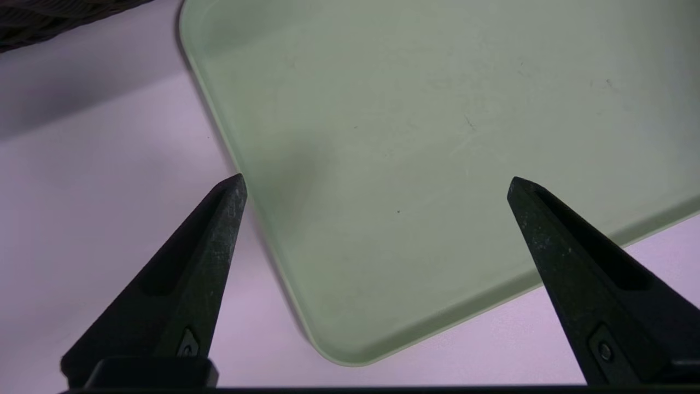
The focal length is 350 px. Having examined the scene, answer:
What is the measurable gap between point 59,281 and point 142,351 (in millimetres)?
223

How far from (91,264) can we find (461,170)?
10.05 inches

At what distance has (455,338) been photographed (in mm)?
255

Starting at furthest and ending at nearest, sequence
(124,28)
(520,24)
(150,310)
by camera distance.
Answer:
(520,24), (124,28), (150,310)

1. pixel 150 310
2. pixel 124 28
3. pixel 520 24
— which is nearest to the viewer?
pixel 150 310

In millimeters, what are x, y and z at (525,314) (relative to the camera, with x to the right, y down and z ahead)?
(131, 85, 259)

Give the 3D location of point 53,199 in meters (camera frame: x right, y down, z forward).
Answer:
(-0.190, 0.000, 0.223)

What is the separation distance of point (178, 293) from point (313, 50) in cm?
19.8

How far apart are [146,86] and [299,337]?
19.6 cm

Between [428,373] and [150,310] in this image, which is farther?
[428,373]

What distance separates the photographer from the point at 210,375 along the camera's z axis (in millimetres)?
59

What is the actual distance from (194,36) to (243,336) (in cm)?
19.9

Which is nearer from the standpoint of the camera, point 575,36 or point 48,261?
point 48,261

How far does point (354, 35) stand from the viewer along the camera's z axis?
9.24 inches

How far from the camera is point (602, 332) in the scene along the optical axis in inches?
3.09

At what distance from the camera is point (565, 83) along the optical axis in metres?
0.251

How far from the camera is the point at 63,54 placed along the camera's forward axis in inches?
8.66

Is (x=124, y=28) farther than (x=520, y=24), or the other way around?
(x=520, y=24)

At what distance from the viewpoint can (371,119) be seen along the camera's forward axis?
23.9 cm

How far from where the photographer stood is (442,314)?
25.0 centimetres

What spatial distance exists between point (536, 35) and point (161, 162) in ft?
0.890

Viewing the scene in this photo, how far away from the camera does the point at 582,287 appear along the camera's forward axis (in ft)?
0.279

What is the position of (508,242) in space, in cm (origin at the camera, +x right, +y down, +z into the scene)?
(11.5, 3.1, 25.3)
